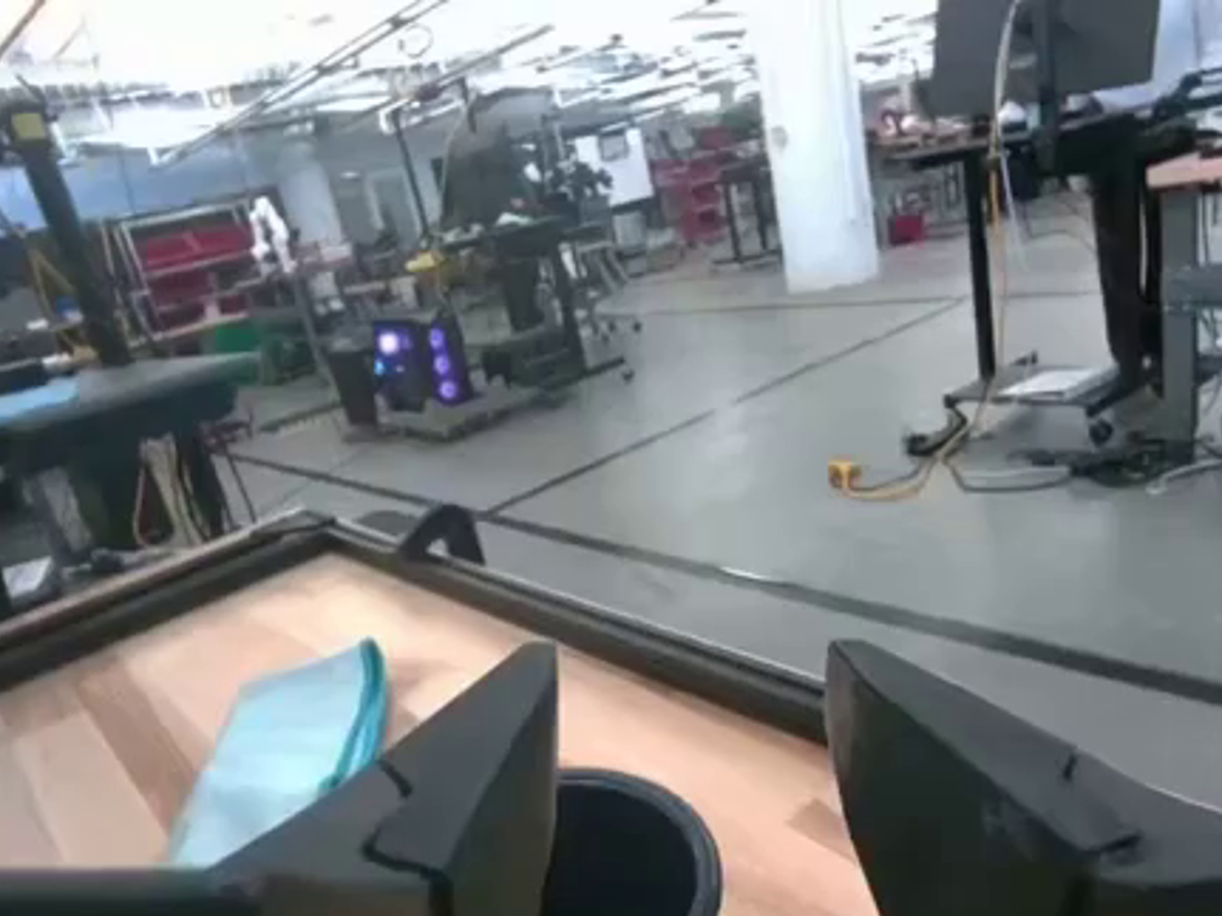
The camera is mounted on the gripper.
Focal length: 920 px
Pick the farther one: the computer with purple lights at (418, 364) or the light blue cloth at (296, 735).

the computer with purple lights

